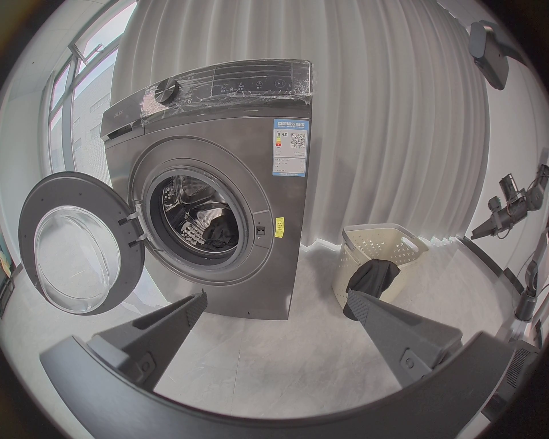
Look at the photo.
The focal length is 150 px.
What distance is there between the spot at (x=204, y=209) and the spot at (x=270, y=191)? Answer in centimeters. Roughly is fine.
49 cm
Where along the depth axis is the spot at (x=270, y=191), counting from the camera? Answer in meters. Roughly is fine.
0.31 m
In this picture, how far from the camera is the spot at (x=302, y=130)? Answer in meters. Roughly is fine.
0.25 m
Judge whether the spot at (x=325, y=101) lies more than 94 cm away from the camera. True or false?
false
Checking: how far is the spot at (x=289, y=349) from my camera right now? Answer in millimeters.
457 mm
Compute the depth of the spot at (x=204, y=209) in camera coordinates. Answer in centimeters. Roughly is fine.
68 cm
